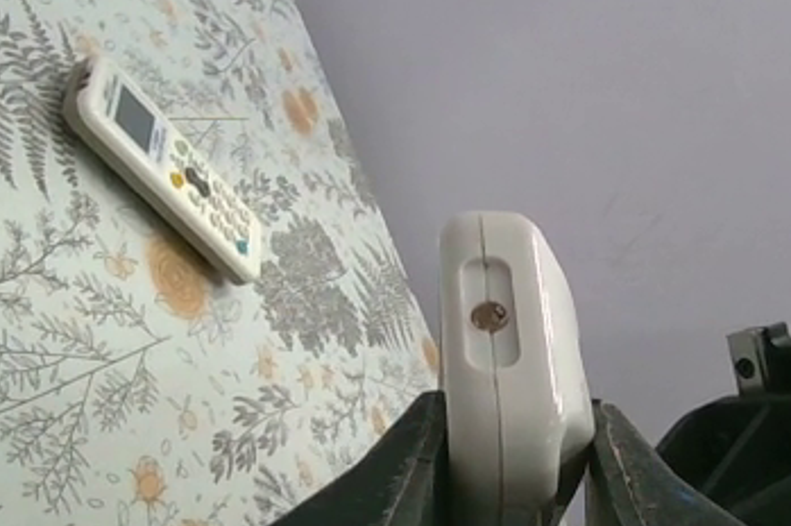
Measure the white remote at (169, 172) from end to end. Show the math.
Actual size ≈ 13.1 cm
Opposite edges: (74, 77), (259, 263)
Size in pixels = √((259 - 74)² + (263 - 77)²) = 262 px
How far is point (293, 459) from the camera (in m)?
0.487
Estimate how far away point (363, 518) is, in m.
0.092
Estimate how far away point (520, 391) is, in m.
0.114
